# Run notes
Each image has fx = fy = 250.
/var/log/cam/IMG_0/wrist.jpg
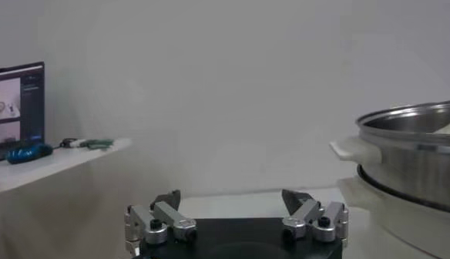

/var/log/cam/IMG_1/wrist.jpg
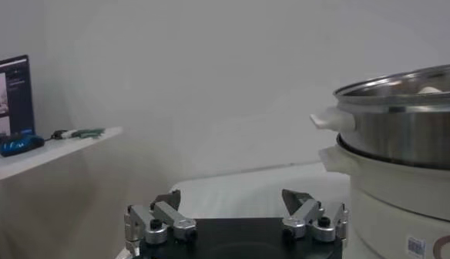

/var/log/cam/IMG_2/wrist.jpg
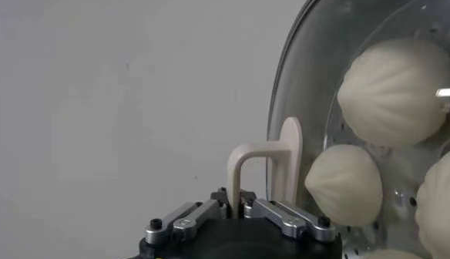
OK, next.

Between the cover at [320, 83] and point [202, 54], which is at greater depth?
Point [202, 54].

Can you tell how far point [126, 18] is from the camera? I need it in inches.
Around 19.5 inches.

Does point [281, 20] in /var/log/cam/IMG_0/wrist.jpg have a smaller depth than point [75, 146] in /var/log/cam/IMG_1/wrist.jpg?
No.

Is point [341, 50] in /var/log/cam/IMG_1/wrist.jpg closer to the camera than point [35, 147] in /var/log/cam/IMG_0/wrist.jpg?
No.

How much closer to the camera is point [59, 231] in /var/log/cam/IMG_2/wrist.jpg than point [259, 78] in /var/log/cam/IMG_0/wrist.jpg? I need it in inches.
6.3 inches.

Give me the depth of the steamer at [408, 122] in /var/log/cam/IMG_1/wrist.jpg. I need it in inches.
Around 9.7 inches.

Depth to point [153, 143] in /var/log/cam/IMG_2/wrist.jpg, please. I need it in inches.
Around 20.3 inches.

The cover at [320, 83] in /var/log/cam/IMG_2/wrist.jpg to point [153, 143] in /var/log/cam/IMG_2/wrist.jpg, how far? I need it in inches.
Around 14.1 inches.

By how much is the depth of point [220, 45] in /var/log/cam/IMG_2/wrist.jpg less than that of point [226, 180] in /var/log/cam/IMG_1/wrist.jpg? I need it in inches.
8.2 inches.

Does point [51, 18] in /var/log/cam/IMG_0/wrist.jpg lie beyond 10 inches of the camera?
Yes.

